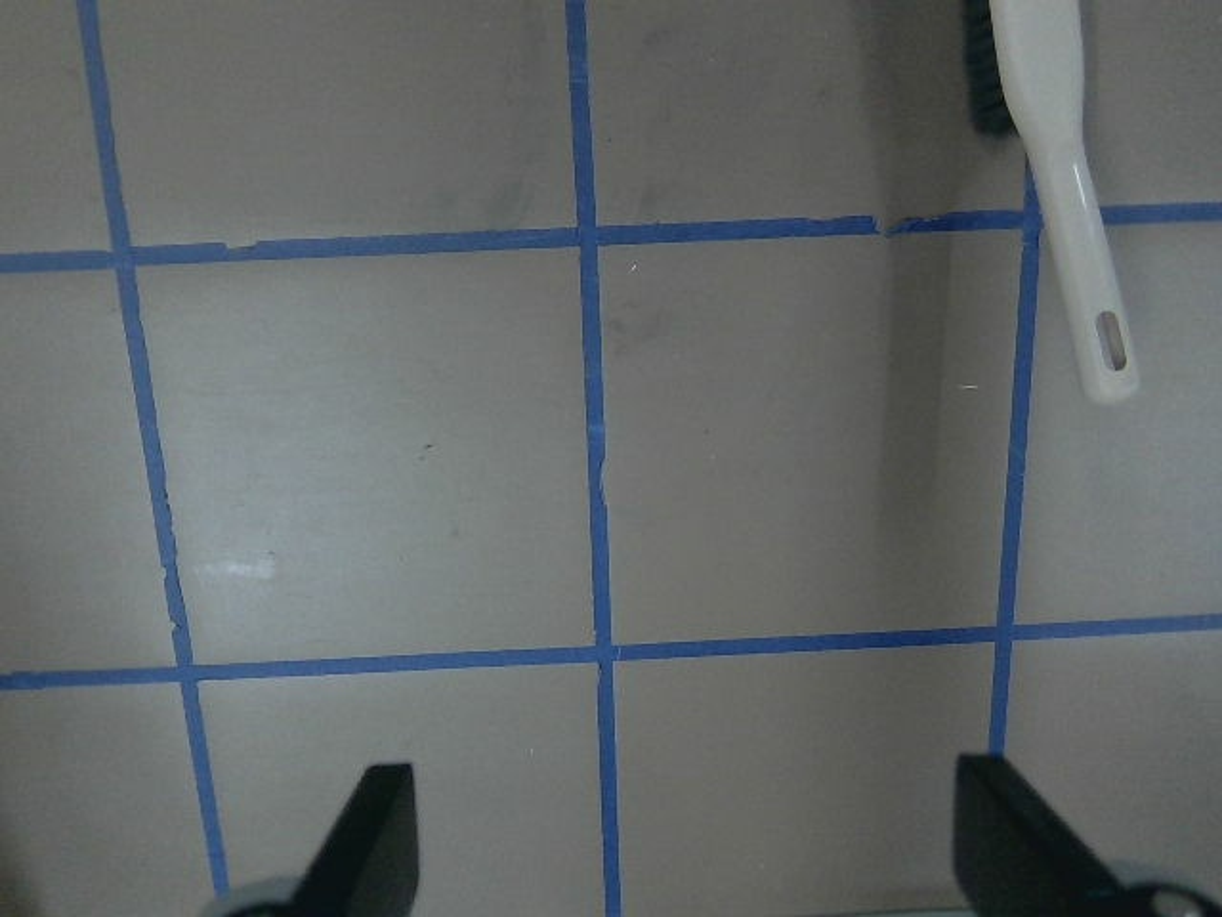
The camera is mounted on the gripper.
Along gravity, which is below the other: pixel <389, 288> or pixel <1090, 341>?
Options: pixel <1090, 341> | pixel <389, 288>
pixel <389, 288>
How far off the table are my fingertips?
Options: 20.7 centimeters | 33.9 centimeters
33.9 centimeters
